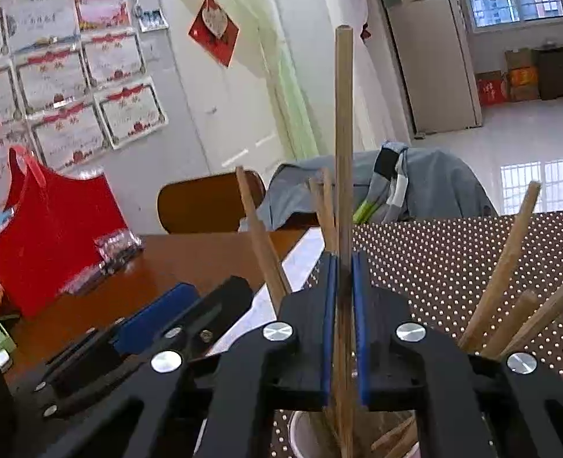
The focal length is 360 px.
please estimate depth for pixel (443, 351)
I'd estimate 0.08 meters.
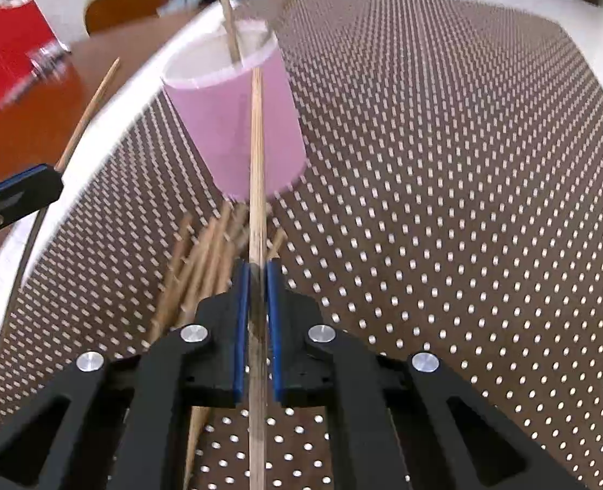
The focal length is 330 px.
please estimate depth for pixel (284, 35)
I'd estimate 0.39 meters.
